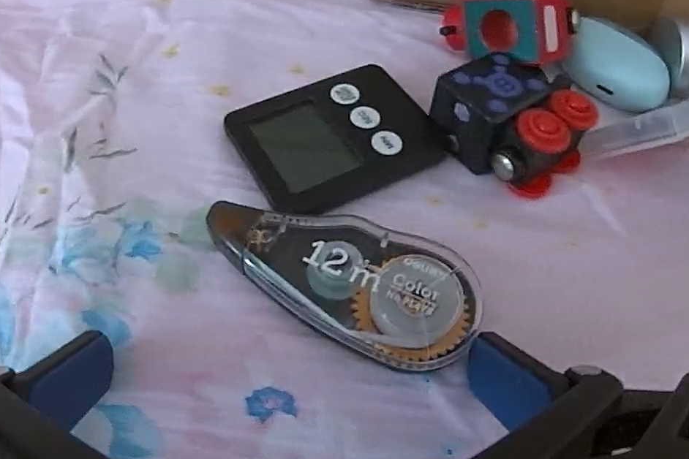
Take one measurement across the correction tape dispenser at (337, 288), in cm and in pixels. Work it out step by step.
True size ≈ 3.6 cm
Edges: (320, 333), (364, 220)
Size in pixels = √((364 − 320)² + (333 − 220)²) = 121 px
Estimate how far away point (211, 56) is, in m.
0.22
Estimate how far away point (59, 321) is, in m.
0.15
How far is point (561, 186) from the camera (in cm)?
18.5
